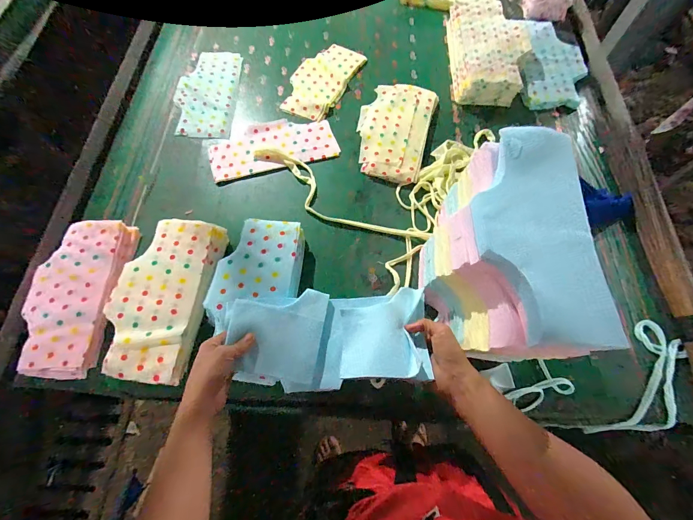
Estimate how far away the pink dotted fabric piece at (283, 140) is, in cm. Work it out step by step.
Edges: (208, 161), (333, 134)
Physical size ≈ 30.0 cm
Size in pixels = √((333 - 208)² + (161 - 134)²) = 128 px
Focal length ≈ 330 px
Distance = focal length · physical size / size in pixels = 330 · 30.0 / 128 = 77.3 cm
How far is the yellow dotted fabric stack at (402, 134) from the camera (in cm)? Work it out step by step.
Edges: (406, 84), (380, 179)
Physical size ≈ 23.4 cm
Size in pixels = √((406 - 380)² + (179 - 84)²) = 98 px
Distance = focal length · physical size / size in pixels = 330 · 23.4 / 98 = 78.8 cm
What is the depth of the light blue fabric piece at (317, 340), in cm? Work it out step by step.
Edges: (227, 336), (424, 315)
Physical size ≈ 32.3 cm
Size in pixels = √((424 - 227)² + (336 - 315)²) = 198 px
Distance = focal length · physical size / size in pixels = 330 · 32.3 / 198 = 53.8 cm
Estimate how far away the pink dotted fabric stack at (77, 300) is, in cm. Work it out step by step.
Edges: (99, 220), (44, 378)
Physical size ≈ 30.9 cm
Size in pixels = √((99 - 44)² + (378 - 220)²) = 167 px
Distance = focal length · physical size / size in pixels = 330 · 30.9 / 167 = 61.1 cm
